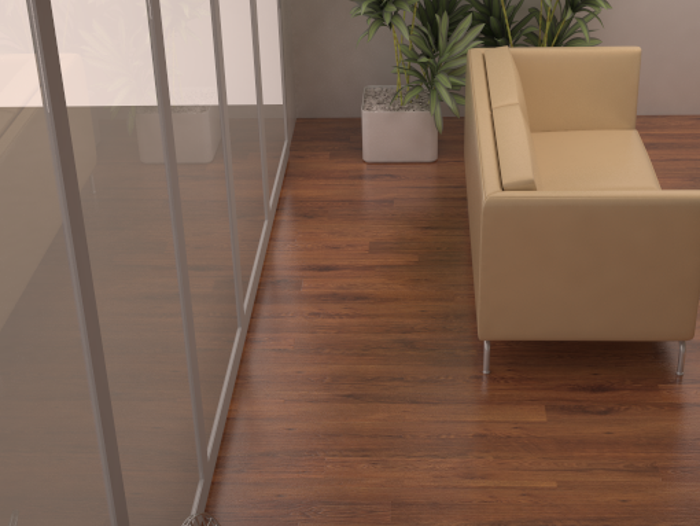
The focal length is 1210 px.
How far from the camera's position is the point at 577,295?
477 cm

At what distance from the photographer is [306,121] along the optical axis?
7480mm

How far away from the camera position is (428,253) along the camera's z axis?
19.4 ft

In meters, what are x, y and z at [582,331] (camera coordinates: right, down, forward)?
(0.93, 0.27, 4.85)

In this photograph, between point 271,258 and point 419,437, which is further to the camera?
point 271,258

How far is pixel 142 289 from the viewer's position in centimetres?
331

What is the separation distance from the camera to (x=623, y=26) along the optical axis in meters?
7.16

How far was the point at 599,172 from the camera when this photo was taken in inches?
224

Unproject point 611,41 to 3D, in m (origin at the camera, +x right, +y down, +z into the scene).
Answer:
(1.54, -1.30, 7.21)

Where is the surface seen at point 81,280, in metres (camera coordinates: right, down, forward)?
(-0.60, 0.04, 2.69)

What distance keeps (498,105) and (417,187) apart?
1280mm

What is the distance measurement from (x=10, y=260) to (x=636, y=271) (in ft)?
9.90

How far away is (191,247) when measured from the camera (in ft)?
13.2

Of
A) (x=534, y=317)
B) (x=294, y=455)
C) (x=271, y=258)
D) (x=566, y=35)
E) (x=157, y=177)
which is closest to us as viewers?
(x=157, y=177)

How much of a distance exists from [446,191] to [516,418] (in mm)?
2087

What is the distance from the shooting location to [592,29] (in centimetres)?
718

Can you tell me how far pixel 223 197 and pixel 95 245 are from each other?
1.86m

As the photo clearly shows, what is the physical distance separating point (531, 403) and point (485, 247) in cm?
65

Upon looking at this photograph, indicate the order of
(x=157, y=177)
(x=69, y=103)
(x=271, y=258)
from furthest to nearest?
(x=271, y=258) → (x=157, y=177) → (x=69, y=103)

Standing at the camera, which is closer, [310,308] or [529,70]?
[310,308]

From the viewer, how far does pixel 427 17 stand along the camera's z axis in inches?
268

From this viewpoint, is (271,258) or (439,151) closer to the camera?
(271,258)

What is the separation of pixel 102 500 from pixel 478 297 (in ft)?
7.44
